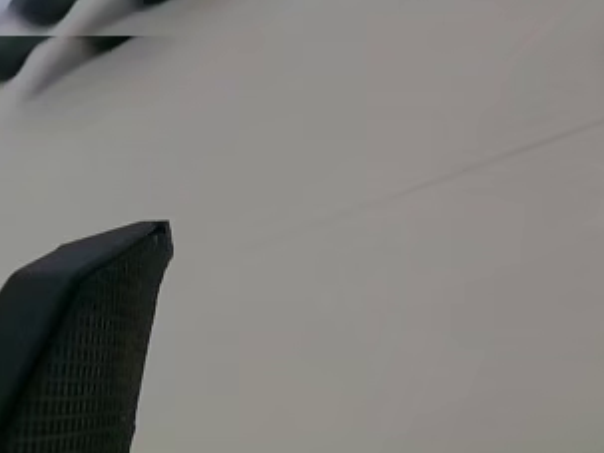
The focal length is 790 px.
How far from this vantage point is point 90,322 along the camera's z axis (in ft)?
0.253

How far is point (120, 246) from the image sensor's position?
3.52 inches

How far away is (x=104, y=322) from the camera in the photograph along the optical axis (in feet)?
0.265

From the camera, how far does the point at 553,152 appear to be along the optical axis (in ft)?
0.924

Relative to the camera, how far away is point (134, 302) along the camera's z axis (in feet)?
0.299
